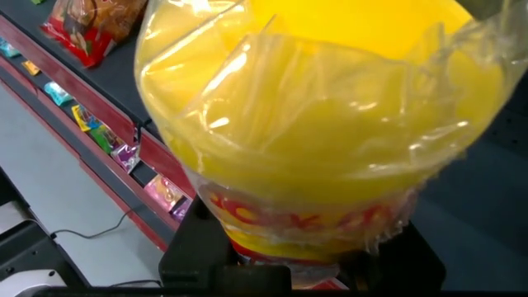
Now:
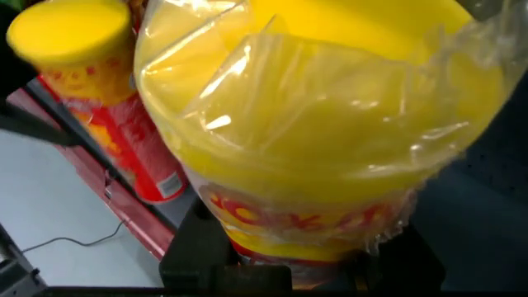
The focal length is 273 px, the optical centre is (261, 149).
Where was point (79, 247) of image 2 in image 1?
[81, 239]
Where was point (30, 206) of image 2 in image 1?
[33, 198]
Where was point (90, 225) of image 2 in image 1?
[92, 218]
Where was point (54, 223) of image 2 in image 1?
[57, 215]
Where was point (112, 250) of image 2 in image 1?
[114, 243]
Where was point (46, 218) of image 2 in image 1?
[49, 210]
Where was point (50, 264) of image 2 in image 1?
hidden
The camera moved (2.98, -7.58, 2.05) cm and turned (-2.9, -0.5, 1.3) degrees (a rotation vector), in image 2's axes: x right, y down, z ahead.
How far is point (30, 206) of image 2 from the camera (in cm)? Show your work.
In image 1: (33, 198)
Lens distortion: small
With the camera's turn undone = (33, 198) rotated by (2.9, 0.5, -1.3) degrees = (40, 189)
Parallax in y = 189 − 206 = -17 px
Pixels from centre = 189 − 149 = 40 px
Depth = (focal length × move down − pixels from centre × move ahead) ÷ parallax = (273 × (-7.58) − 40 × 2.05) ÷ (-17) = (-2069.34 − 82) ÷ (-17) = -2151.34 ÷ (-17) = 126.5 cm
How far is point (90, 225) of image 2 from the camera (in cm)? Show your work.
In image 1: (92, 218)
Lens distortion: small
With the camera's turn undone = (92, 218) rotated by (2.9, 0.5, -1.3) degrees = (99, 207)
Parallax in y = 207 − 225 = -18 px
Pixels from centre = 207 − 149 = 58 px
Depth = (focal length × move down − pixels from centre × move ahead) ÷ parallax = (273 × (-7.58) − 58 × 2.05) ÷ (-18) = (-2069.34 − 118.9) ÷ (-18) = -2188.24 ÷ (-18) = 121.6 cm
